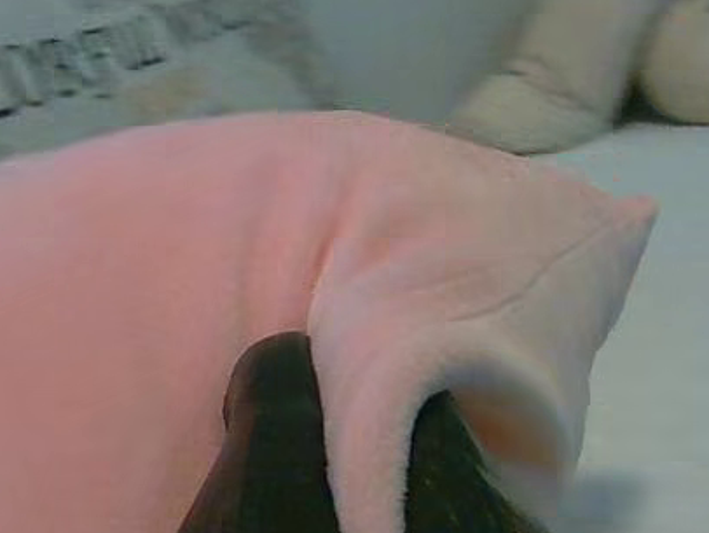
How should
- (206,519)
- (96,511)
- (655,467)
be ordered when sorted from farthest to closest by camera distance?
(655,467), (96,511), (206,519)

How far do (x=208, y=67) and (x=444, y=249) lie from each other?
86.7 centimetres

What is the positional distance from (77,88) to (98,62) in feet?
0.181

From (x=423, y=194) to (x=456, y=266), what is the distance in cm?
2.7

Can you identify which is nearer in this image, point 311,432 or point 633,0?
point 311,432

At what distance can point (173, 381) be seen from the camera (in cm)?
10.3

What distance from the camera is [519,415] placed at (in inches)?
3.65

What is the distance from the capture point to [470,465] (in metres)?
0.064

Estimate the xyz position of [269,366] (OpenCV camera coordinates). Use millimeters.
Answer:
(-10, 11, 80)

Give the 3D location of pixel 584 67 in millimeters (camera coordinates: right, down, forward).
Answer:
(319, -277, 1068)

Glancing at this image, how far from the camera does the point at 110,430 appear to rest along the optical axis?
0.095 metres

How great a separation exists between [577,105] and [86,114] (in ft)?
2.296

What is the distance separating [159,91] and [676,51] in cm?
70.6

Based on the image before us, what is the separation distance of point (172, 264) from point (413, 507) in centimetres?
7.5

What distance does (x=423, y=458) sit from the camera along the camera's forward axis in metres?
0.065

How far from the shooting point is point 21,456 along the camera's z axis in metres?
0.090

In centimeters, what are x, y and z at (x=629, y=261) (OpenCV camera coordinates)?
(6.1, -0.1, 16.9)

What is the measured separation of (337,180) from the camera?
0.140 metres

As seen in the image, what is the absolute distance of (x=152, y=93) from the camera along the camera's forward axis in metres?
0.796

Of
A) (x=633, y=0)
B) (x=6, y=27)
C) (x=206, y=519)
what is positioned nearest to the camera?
(x=206, y=519)

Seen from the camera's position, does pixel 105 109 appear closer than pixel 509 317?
No

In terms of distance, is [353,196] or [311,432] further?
[353,196]

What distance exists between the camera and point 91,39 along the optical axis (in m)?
0.724
